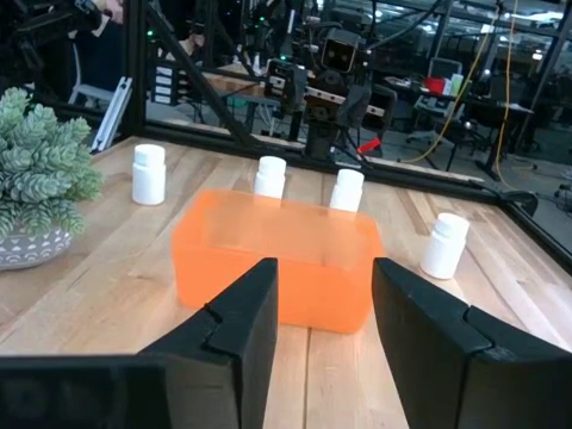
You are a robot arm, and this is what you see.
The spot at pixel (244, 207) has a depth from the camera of 41.5 cm.
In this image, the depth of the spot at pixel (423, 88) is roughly 334.0 cm.
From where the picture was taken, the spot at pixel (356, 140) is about 64.3 cm away.
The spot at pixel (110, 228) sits 43.9 cm from the camera.
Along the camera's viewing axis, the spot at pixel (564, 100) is 369.3 cm out.
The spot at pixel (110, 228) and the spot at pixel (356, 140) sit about 40.0 cm from each other.
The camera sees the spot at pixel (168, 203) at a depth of 51.9 cm.
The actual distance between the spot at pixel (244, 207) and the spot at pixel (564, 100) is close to 443.2 cm.
